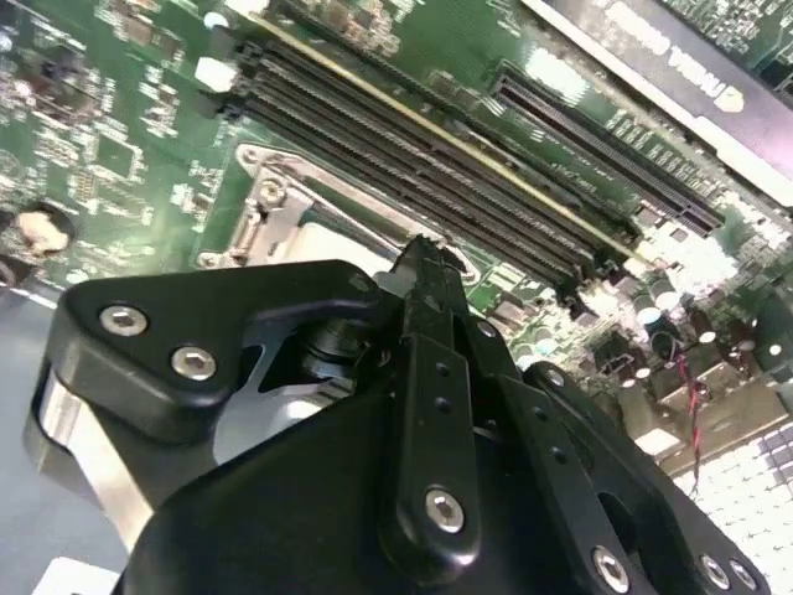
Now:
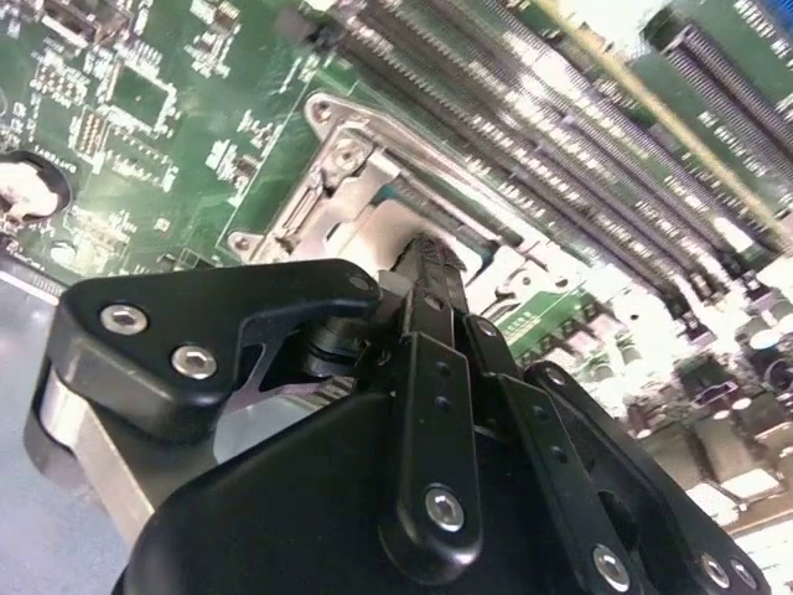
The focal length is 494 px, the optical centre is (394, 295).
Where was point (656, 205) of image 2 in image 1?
[528, 211]
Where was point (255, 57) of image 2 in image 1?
[193, 122]
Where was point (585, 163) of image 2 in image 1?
[461, 181]
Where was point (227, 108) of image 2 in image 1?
[180, 160]
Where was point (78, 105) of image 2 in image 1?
[74, 166]
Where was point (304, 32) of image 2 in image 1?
[213, 109]
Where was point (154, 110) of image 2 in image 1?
[126, 165]
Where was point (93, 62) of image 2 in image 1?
[78, 134]
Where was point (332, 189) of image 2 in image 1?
[266, 216]
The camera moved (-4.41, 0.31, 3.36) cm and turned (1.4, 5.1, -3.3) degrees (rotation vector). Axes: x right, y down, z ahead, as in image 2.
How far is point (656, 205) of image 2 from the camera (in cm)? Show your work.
In image 1: (528, 211)
Lens distortion: small
Corrected for the turn = (528, 211) rotated by (-1.4, -5.1, 3.3) degrees = (486, 231)
Disparity in x = 486 − 656 = -170 px
Pixels from centre = 486 − 394 = 92 px
Depth = (focal length × move right − pixels from centre × move ahead) ÷ disparity = (494 × (-4.41) − 92 × 3.36) ÷ (-170) = (-2178.54 − 309.12) ÷ (-170) = -2487.66 ÷ (-170) = 14.6 cm
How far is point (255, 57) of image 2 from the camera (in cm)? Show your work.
In image 1: (193, 122)
Lens distortion: small
Corrected for the turn = (193, 122) rotated by (-1.4, -5.1, 3.3) degrees = (152, 116)
Disparity in x = 152 − 255 = -103 px
Pixels from centre = 152 − 394 = -242 px
Depth = (focal length × move right − pixels from centre × move ahead) ÷ disparity = (494 × (-4.41) − (-242) × 3.36) ÷ (-103) = (-2178.54 − (-813.12)) ÷ (-103) = -1365.42 ÷ (-103) = 13.3 cm
